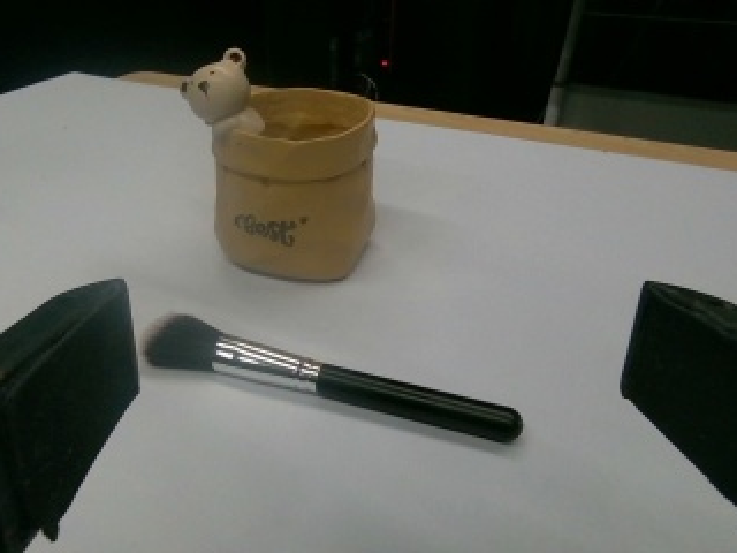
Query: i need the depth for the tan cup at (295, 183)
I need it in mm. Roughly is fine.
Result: around 216mm
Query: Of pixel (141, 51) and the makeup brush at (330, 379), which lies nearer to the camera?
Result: the makeup brush at (330, 379)
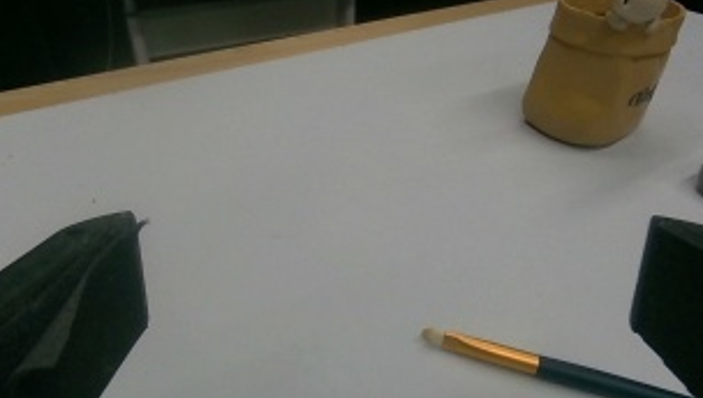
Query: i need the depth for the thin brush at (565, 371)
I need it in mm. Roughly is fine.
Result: around 185mm
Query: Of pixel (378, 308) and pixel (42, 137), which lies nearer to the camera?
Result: pixel (378, 308)
